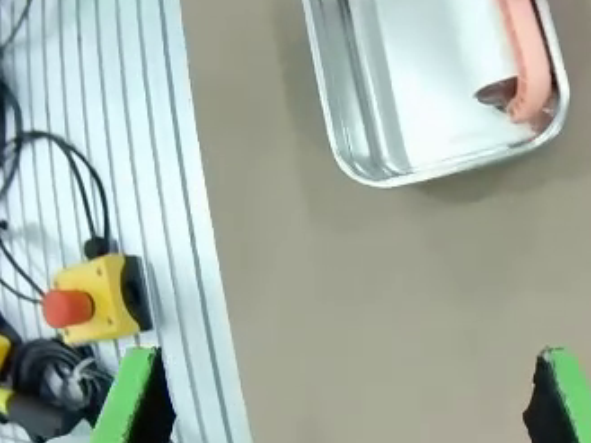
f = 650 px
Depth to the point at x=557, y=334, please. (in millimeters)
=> 339mm
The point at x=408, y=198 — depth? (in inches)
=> 15.0in
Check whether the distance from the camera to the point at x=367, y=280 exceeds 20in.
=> no
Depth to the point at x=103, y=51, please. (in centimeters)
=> 68.8cm
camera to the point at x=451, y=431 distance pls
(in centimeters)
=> 36.4cm
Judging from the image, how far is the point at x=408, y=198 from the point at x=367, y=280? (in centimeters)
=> 5.6cm
